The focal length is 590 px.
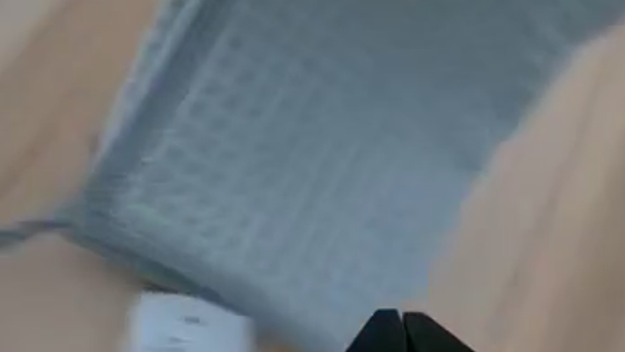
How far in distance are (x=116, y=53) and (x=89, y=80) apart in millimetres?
13

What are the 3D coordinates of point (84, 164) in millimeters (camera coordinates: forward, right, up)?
(179, -67, 3)

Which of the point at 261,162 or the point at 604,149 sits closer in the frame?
the point at 261,162

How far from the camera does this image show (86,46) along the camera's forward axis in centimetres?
19.2

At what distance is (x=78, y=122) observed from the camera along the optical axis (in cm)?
18.3

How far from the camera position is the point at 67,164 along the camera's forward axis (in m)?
0.178

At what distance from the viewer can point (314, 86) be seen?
172 mm

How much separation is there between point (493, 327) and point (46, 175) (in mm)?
150

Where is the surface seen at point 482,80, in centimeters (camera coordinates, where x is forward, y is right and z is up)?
(17.0, 4.9, 2.7)

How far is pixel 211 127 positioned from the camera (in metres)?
0.170

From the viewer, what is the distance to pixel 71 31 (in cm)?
19.3

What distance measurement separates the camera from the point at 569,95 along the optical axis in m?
0.238

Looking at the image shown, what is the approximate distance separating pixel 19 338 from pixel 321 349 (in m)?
0.082

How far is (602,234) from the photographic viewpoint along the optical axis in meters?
0.219

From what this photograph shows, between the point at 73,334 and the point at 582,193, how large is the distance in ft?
0.609

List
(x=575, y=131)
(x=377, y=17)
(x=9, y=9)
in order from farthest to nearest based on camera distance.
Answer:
(x=575, y=131) > (x=9, y=9) > (x=377, y=17)

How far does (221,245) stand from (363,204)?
0.145 feet

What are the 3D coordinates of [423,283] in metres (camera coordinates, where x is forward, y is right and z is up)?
(0.189, 0.037, -0.036)

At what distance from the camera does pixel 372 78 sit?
17.2cm

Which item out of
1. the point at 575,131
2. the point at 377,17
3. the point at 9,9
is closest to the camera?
the point at 377,17

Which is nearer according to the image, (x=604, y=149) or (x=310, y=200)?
(x=310, y=200)

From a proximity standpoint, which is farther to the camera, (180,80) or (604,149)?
(604,149)

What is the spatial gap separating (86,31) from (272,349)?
0.377 feet
